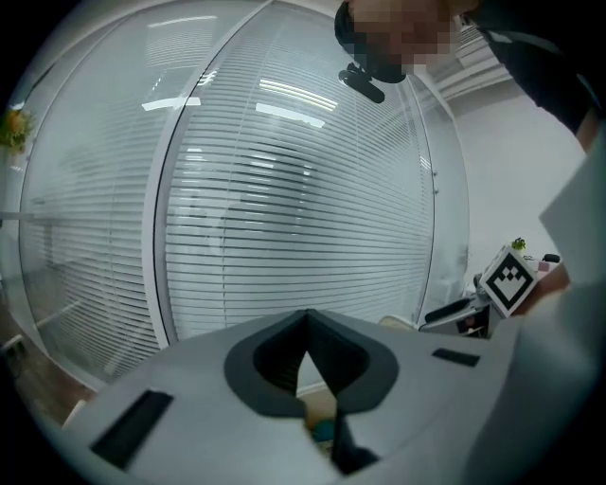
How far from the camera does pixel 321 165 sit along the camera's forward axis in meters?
0.368

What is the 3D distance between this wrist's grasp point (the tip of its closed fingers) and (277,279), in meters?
0.273

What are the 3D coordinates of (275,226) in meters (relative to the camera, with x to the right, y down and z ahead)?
(-0.071, -0.037, 0.350)

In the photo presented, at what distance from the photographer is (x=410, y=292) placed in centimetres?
61.1

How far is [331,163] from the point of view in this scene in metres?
0.377

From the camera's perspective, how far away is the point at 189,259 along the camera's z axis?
28.6cm

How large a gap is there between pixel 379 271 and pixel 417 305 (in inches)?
19.56

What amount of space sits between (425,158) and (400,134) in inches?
8.66

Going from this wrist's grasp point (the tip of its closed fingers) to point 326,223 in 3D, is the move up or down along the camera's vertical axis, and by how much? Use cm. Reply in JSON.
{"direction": "up", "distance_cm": 10.6}

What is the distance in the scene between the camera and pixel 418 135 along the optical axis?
0.509 meters

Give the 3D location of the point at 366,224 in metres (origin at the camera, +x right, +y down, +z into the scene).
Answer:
(0.208, -0.058, 0.445)

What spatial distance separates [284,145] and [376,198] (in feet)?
1.107

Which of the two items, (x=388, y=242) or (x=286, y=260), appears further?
(x=388, y=242)

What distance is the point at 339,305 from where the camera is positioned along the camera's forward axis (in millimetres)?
451

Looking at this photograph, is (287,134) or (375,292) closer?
(287,134)

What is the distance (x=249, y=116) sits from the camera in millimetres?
284

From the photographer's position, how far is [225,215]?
1.002 feet

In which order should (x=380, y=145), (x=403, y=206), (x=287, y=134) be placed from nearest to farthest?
(x=287, y=134) → (x=380, y=145) → (x=403, y=206)

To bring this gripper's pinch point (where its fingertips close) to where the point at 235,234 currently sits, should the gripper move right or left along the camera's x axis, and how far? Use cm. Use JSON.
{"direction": "left", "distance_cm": 16.9}

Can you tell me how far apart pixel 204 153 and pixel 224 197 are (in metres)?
0.120

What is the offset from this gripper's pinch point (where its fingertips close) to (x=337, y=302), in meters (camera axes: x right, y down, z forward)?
(0.105, 0.150, 0.337)

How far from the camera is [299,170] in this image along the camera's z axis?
351 mm

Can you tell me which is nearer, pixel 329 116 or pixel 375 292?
pixel 329 116

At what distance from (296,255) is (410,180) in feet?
1.898

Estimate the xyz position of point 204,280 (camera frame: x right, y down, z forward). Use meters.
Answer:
(-0.244, 0.096, 0.302)

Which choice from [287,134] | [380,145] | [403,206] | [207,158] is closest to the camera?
[207,158]

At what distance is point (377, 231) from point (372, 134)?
358 millimetres
